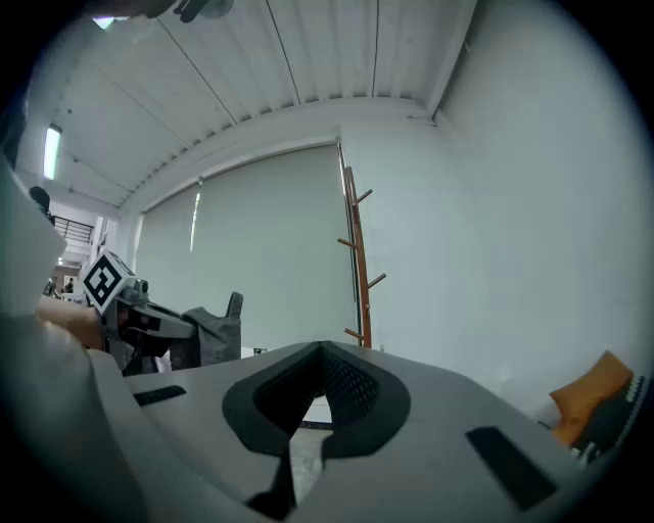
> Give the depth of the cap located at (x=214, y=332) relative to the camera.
roughly 0.6 feet
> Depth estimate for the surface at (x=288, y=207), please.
roughly 4.2 feet
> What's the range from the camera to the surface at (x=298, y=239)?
roughly 4.1 feet
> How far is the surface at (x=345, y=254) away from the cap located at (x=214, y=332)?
roughly 3.5 feet
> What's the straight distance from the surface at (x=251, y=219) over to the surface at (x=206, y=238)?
roughly 1.9 feet
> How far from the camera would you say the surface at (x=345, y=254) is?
roughly 3.9 feet
